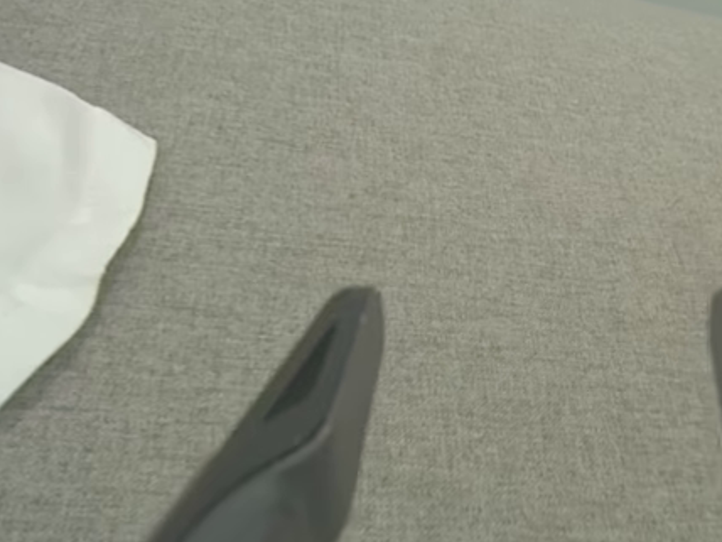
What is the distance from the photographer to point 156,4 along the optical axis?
11.89 inches

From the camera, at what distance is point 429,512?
17.5 cm

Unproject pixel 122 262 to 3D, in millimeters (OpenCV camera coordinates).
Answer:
(-56, -2, 212)

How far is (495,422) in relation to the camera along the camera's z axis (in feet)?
0.63

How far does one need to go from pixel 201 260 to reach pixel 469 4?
19.9 cm

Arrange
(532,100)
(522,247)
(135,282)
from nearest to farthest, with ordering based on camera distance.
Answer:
(135,282)
(522,247)
(532,100)

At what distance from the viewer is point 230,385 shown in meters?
0.19

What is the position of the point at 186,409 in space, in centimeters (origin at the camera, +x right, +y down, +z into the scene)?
(-3.6, 3.0, 18.6)

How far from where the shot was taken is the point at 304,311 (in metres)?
0.21

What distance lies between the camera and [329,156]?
0.25 metres

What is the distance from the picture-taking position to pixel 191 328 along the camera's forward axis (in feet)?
0.66

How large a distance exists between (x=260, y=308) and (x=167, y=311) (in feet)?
0.07

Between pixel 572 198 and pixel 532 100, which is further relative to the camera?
pixel 532 100

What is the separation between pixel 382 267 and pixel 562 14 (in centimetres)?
20.7

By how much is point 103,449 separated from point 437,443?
0.226 feet

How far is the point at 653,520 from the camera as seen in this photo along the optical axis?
0.587 feet

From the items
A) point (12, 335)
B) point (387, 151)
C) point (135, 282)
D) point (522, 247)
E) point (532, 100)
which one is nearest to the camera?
point (12, 335)

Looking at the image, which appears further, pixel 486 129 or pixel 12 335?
pixel 486 129

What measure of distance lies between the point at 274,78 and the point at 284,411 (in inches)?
8.10

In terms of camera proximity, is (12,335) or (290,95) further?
(290,95)

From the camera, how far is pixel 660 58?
0.35 meters

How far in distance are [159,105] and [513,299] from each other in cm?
12.1

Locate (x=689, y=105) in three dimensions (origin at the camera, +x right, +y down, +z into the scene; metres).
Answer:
(0.131, -0.067, 0.315)
